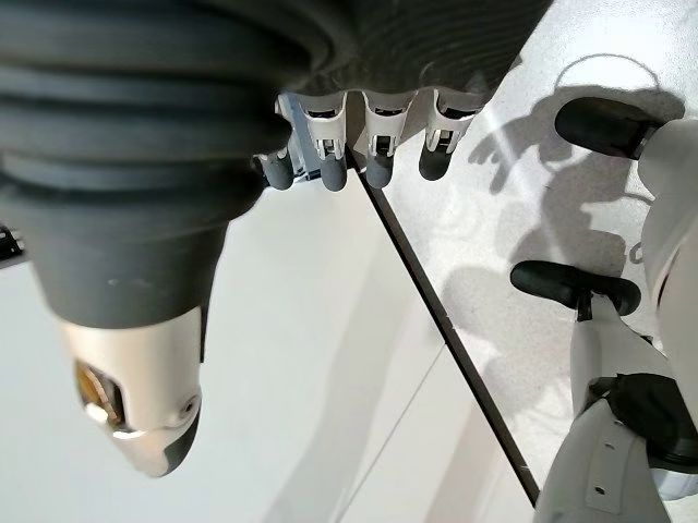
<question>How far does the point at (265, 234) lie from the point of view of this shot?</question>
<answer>Looks like 0.518 m.</answer>
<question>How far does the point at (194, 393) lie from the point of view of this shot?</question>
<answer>Looks like 0.085 m.</answer>
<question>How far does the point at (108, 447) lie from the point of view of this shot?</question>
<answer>Looks like 0.329 m.</answer>
